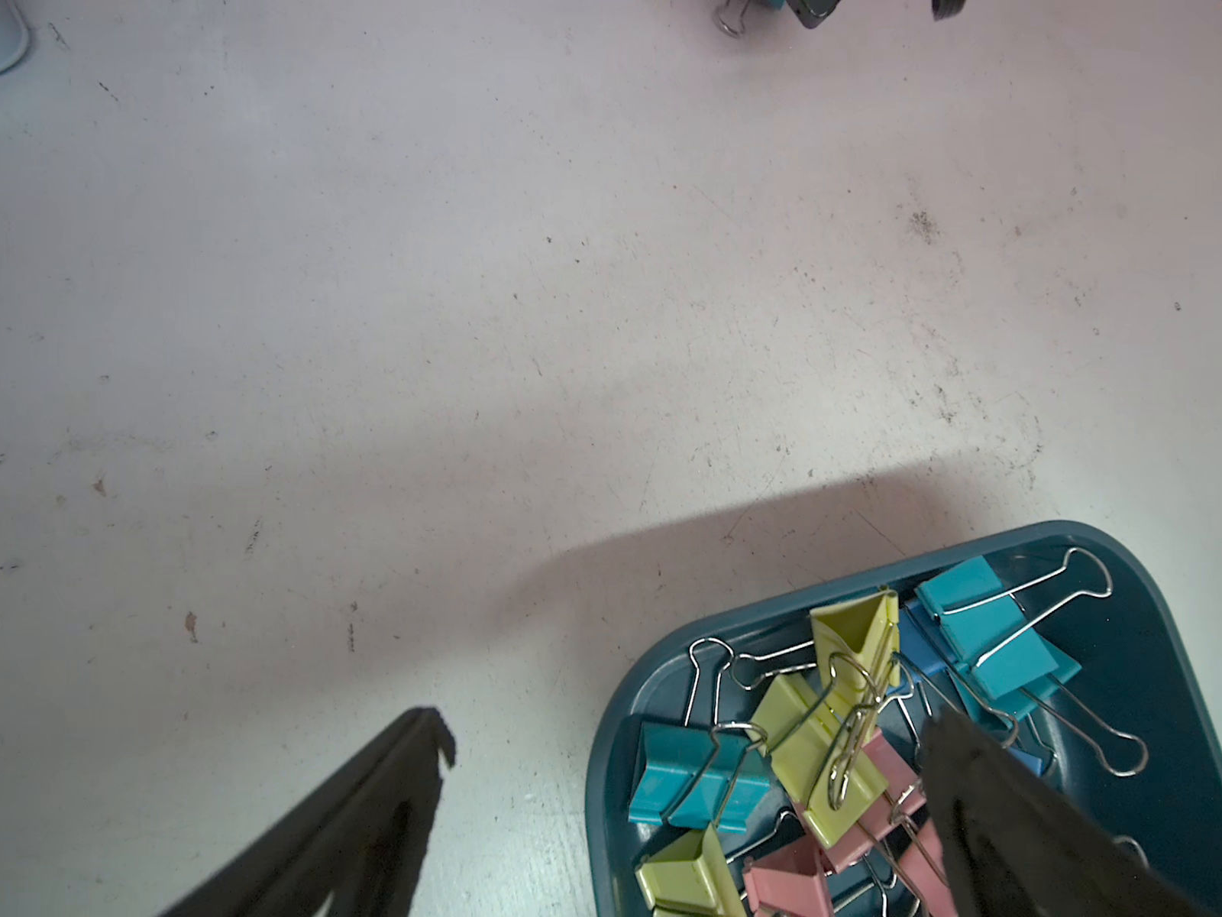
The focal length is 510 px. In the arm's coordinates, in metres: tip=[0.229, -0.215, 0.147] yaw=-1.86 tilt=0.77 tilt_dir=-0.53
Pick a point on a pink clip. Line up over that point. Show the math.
Pink clip: at (785, 880)
Going straight down, the gripper lands at: (624, 678)
Offset right in the picture ≈ 0.071 m
Offset up in the picture ≈ -0.077 m
Picture right, in the arm's axes = (cos(yaw), sin(yaw)) = (cos(-1.86), sin(-1.86)) = (-0.285, -0.958)
Picture up, in the arm's axes = (-sin(yaw), cos(yaw)) = (0.958, -0.285)
Move = offset right * picture right + offset up * picture up = 0.071 * (-0.285, -0.958) + (-0.077) * (0.958, -0.285) = (-0.094, -0.046) m
Goal = tip + move = (0.229, -0.215) + (-0.094, -0.046) = (0.135, -0.261) m
Length of the move = sqrt((-0.094)^2 + (-0.046)^2) = 0.105 m
Lined up to begin with (within 0.02 m)? 0.105 >= 0.02, so no
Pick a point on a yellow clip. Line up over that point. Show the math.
Yellow clip: at (806, 750)
Going straight down, the gripper lands at: (624, 678)
Offset right in the picture ≈ 0.077 m
Offset up in the picture ≈ -0.031 m
Picture right, in the arm's axes = (cos(yaw), sin(yaw)) = (cos(-1.86), sin(-1.86)) = (-0.285, -0.958)
Picture up, in the arm's axes = (-sin(yaw), cos(yaw)) = (0.958, -0.285)
Move = offset right * picture right + offset up * picture up = 0.077 * (-0.285, -0.958) + (-0.031) * (0.958, -0.285) = (-0.052, -0.065) m
Goal = tip + move = (0.229, -0.215) + (-0.052, -0.065) = (0.177, -0.280) m
Length of the move = sqrt((-0.052)^2 + (-0.065)^2) = 0.083 m
Lined up to begin with (within 0.02 m)? 0.083 >= 0.02, so no
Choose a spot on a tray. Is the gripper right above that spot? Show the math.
Tray: at (1177, 807)
Going straight down, the gripper lands at: (624, 678)
Offset right in the picture ≈ 0.234 m
Offset up in the picture ≈ -0.056 m
Picture right, in the arm's axes = (cos(yaw), sin(yaw)) = (cos(-1.86), sin(-1.86)) = (-0.285, -0.958)
Picture up, in the arm's axes = (-sin(yaw), cos(yaw)) = (0.958, -0.285)
Move = offset right * picture right + offset up * picture up = 0.234 * (-0.285, -0.958) + (-0.056) * (0.958, -0.285) = (-0.120, -0.208) m
Goal = tip + move = (0.229, -0.215) + (-0.120, -0.208) = (0.109, -0.423) m
Length of the move = sqrt((-0.120)^2 + (-0.208)^2) = 0.240 m
Lined up (within 0.02 m)? 0.240 >= 0.02, so no
